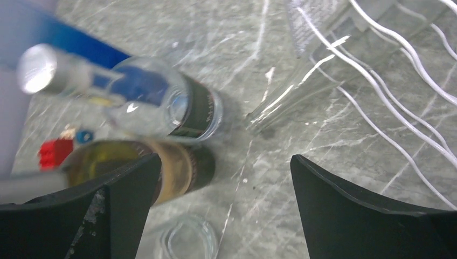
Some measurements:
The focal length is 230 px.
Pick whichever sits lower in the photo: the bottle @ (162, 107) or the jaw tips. the jaw tips
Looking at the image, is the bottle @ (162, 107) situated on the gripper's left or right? left
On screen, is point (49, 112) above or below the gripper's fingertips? above
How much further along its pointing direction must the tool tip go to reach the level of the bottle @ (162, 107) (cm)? 9.4
